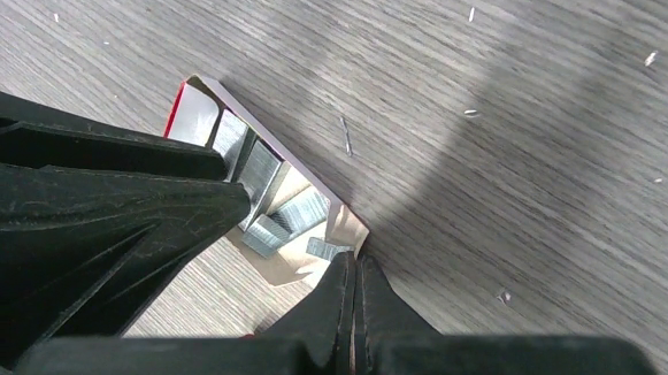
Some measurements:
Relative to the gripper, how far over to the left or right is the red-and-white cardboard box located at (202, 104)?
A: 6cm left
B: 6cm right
A: 6cm left
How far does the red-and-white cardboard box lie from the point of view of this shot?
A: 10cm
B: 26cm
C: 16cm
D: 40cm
C: 16cm
